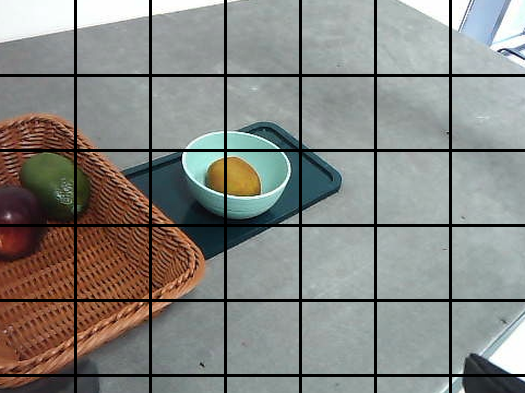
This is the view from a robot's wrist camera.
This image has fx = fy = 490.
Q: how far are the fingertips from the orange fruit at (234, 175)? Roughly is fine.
Roughly 44 centimetres.
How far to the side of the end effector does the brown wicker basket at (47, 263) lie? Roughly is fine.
22 centimetres left.
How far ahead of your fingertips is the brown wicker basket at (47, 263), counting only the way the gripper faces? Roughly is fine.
Roughly 33 centimetres.
